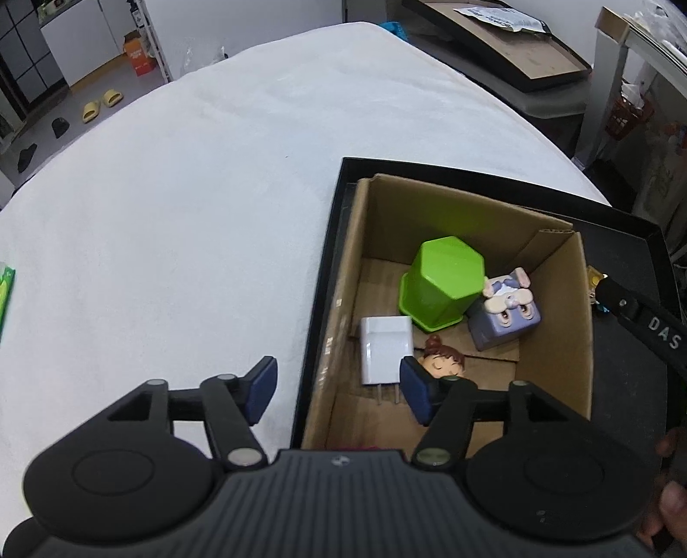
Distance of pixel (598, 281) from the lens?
9.2in
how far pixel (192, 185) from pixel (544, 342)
14.5in
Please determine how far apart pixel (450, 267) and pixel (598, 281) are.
7.0in
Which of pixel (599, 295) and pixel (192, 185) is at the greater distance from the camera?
pixel (192, 185)
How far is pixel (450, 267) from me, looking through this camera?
7.8in
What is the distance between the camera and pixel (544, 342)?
7.5in
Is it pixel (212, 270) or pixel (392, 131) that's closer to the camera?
pixel (212, 270)
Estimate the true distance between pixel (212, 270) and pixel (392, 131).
10.0in
